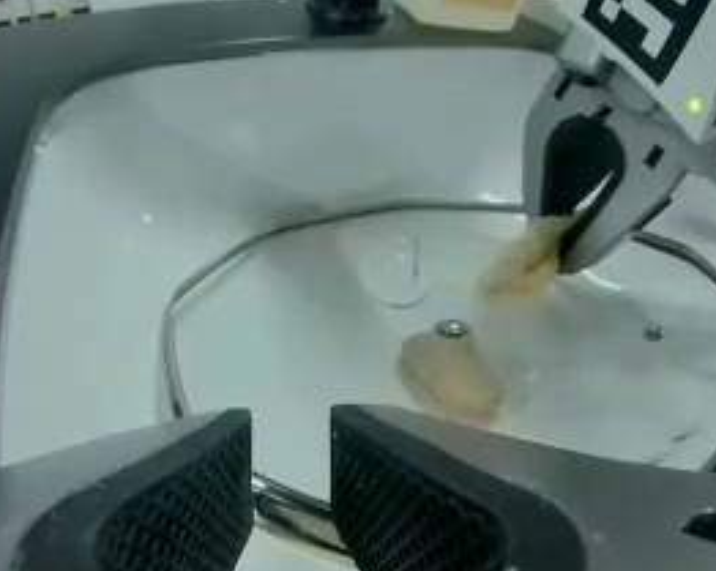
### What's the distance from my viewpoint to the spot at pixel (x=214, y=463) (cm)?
about 9.1 cm

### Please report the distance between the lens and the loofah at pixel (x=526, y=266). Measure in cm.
about 22.7 cm

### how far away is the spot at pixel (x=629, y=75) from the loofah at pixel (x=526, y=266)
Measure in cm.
about 11.0 cm

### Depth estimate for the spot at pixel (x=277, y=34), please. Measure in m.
about 0.242 m

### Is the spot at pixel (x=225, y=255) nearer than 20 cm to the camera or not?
nope

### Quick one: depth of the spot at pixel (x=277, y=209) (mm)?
about 314 mm

